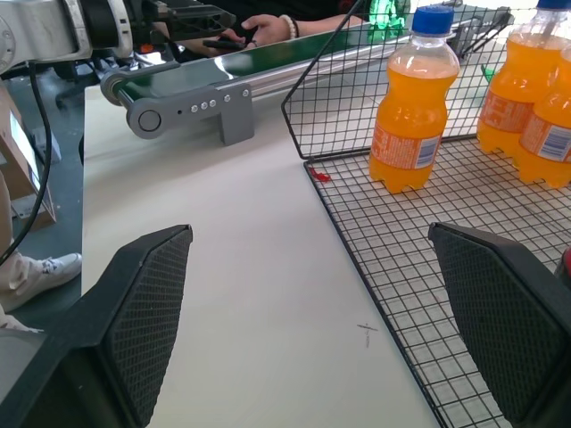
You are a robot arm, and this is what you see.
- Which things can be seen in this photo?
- There are bottles of orange drink with blue caps, a black wire basket, a white table, a small green conveyor belt, black gripper fingers, part of a robot arm, a person's hands and a white shoe.
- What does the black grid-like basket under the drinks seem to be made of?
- Metal wire
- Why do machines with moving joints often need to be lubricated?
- Lubrication reduces friction and wear between the moving parts.
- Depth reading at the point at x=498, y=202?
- 32.9 centimeters.
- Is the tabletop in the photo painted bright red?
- No, it's white.
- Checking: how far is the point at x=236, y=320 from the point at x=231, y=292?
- 2.5 centimeters.
